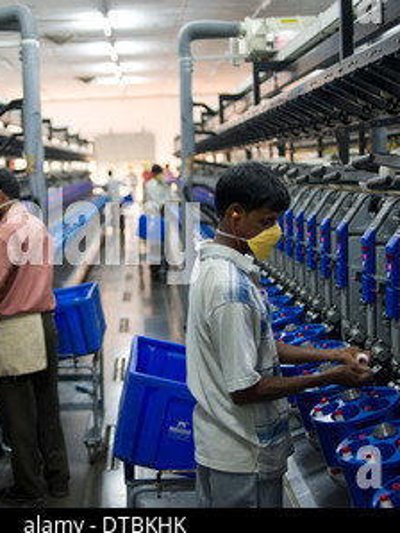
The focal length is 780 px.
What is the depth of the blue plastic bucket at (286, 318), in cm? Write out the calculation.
Opposite edges: (271, 322), (305, 312)
Actual span: about 23.0 cm
Apparent span = sqrt((305 - 271)^2 + (322 - 312)^2) = 35 px
Depth = focal length * actual span / apparent span = 780 * 23.0 / 35 = 512.6 cm
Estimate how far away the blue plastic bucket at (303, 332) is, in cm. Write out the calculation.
Opposite edges: (276, 339), (325, 329)
Actual span: about 28.8 cm
Apparent span = sqrt((325 - 276)^2 + (339 - 329)^2) = 50 px
Depth = focal length * actual span / apparent span = 780 * 28.8 / 50 = 449.3 cm
